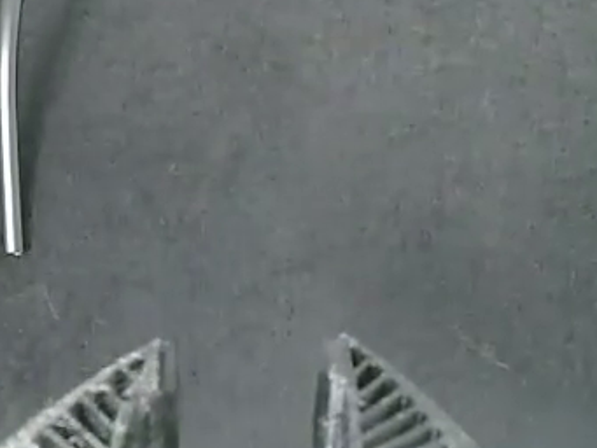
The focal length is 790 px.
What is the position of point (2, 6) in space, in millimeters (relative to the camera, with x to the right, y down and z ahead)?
(-79, -58, 209)

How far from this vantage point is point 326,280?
212mm

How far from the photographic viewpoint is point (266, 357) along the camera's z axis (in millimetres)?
207

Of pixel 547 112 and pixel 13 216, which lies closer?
pixel 13 216

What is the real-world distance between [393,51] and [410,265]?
0.192 ft

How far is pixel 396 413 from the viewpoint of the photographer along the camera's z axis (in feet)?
0.366

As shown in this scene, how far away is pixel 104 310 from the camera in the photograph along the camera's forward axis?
20.4 centimetres

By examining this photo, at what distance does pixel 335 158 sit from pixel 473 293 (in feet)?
0.169

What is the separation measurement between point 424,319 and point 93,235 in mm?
90

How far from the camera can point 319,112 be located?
218 mm

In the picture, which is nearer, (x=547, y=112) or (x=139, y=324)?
(x=139, y=324)

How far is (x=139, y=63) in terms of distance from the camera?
21.3 cm

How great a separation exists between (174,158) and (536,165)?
98 mm

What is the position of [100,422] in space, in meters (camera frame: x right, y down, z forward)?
(-0.028, 0.028, 0.109)

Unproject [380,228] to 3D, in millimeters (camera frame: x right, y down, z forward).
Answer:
(22, 1, 216)

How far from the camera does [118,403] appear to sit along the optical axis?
0.112m

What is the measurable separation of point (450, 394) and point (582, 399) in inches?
1.38

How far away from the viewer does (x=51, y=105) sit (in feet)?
0.686

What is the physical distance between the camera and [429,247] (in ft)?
0.711

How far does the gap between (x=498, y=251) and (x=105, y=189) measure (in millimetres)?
106
